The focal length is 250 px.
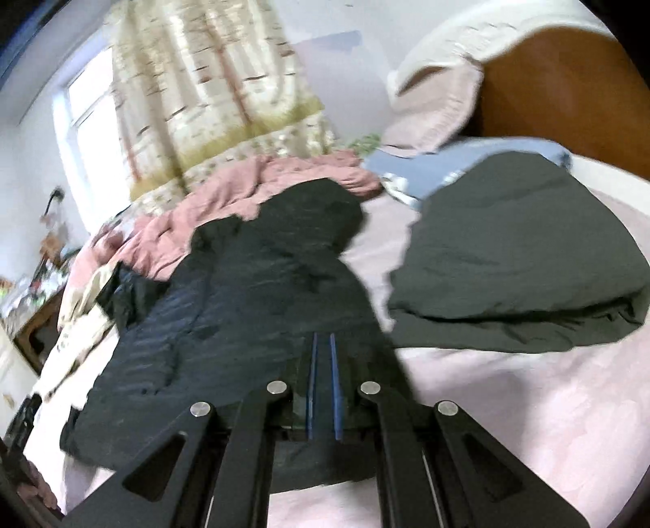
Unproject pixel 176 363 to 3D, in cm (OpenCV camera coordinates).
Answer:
(-20.7, 12.6, 28.8)

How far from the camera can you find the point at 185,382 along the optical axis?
0.247 metres

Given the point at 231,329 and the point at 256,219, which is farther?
the point at 256,219

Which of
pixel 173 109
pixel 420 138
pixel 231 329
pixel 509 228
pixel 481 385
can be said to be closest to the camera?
pixel 481 385

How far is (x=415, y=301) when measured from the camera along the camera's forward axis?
7.80 inches

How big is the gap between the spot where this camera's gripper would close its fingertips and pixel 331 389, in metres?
0.049

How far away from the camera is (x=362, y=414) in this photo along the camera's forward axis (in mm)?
67

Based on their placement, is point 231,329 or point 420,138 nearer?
point 231,329

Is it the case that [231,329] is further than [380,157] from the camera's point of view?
No

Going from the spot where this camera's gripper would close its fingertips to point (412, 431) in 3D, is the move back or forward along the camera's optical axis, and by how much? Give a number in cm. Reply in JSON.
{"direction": "back", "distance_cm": 7.5}

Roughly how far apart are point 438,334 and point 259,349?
0.182 meters

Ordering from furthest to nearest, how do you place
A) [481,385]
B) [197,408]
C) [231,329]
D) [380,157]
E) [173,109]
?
1. [173,109]
2. [380,157]
3. [231,329]
4. [481,385]
5. [197,408]

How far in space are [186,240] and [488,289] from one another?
80.0 cm

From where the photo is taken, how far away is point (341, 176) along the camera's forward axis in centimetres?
58.9

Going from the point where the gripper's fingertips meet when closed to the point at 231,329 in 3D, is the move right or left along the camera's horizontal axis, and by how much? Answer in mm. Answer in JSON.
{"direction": "left", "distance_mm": 123}

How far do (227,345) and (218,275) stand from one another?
0.227m

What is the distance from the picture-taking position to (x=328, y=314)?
0.894 ft

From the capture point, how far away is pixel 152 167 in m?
0.991

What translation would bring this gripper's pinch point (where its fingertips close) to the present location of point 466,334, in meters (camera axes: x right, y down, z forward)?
(0.117, 0.014, 0.050)

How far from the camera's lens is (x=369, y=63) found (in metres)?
1.002

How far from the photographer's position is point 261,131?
1094 millimetres

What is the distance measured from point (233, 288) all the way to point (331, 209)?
229 mm

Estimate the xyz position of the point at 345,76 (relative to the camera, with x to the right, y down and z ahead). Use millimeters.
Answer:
(111, -1062, 1036)

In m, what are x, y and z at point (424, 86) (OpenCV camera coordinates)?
(0.358, -0.665, 0.654)

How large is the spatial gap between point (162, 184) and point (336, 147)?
0.954 metres

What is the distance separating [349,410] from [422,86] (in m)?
1.001

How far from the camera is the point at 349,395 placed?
75 mm
